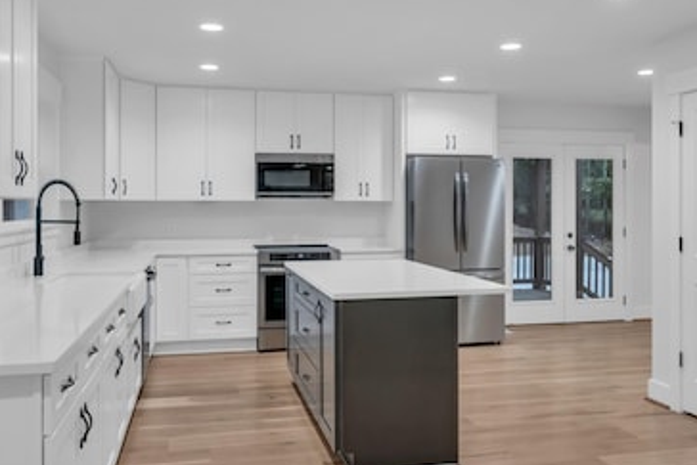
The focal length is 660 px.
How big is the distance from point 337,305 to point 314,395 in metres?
0.92

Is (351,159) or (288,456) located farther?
(351,159)

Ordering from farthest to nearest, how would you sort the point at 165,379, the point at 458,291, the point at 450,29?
the point at 165,379, the point at 450,29, the point at 458,291

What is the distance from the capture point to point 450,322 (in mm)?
3192

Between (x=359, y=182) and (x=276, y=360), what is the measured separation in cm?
187

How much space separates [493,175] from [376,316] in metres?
3.37

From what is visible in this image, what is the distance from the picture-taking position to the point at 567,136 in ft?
22.7

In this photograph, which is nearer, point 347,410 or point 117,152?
point 347,410

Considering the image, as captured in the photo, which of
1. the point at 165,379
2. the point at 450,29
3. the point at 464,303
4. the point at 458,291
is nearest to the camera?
the point at 458,291

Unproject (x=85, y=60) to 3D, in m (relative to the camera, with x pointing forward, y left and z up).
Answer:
(4.93, 1.97, 1.30)

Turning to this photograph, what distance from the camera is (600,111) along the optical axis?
276 inches

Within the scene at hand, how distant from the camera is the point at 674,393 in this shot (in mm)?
4110

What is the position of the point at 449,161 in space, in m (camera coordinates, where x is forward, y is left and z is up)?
(6.03, -0.93, 0.66)

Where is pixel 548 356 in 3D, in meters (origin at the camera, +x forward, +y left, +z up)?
(5.56, -1.69, -1.05)

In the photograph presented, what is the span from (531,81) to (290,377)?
3236mm

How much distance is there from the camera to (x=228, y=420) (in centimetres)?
396

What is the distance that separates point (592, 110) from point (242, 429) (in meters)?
5.18

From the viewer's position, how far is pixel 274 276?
5.81m

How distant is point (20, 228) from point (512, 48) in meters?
3.35

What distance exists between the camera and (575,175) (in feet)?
22.8

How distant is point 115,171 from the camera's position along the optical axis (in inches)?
219

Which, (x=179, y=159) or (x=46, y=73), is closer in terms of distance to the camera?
(x=46, y=73)

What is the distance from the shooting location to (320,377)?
11.7 ft
